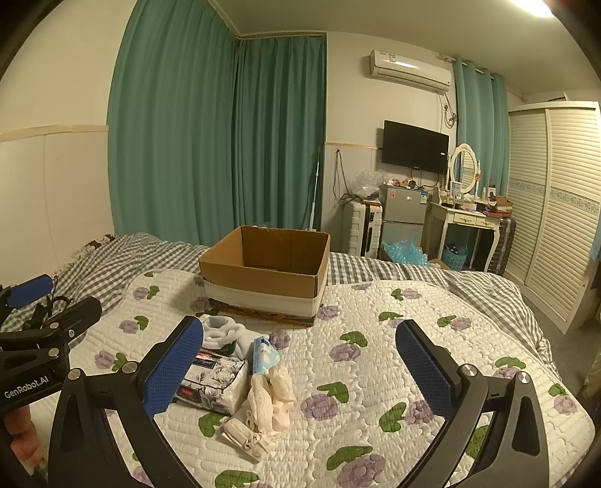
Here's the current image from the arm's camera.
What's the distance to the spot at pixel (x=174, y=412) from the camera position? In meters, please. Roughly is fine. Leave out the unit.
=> 0.2
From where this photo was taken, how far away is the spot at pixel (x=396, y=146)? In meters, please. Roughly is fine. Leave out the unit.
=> 1.9
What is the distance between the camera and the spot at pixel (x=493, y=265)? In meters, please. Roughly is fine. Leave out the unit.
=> 1.8
